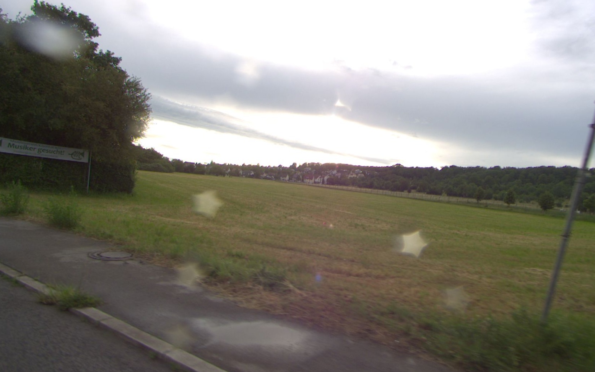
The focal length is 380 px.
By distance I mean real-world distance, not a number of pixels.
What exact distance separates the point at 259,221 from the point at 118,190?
35.9 feet

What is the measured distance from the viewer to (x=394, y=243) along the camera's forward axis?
1201 cm

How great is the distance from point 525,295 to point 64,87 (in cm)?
2193

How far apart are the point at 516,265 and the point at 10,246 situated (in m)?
11.2

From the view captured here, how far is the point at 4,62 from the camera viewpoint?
17.7 meters

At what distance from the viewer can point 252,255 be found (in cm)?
779

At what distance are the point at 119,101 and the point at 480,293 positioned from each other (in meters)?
20.9

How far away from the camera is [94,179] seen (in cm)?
2237

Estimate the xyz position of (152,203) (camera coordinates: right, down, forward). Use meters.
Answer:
(-8.22, 0.99, 22.15)

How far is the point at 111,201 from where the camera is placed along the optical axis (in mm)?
20107

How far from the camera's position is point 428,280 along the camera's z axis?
695 cm

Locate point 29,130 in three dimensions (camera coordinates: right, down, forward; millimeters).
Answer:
(-13019, -2578, 19576)

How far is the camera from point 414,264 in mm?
8400

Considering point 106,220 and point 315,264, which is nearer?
point 315,264

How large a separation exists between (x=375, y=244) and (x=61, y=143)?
18761 mm

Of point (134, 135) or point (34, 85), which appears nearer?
point (34, 85)

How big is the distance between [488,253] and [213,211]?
14.3 meters

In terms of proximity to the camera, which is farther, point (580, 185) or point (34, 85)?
point (34, 85)

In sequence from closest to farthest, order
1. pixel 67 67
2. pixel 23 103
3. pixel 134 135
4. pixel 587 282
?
1. pixel 587 282
2. pixel 23 103
3. pixel 67 67
4. pixel 134 135

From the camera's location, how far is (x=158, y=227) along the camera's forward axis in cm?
1003

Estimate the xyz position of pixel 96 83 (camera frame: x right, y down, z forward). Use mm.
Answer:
(-10663, -5231, 21195)

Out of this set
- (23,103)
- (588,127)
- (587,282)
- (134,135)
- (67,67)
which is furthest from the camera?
(134,135)

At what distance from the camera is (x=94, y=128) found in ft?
68.4
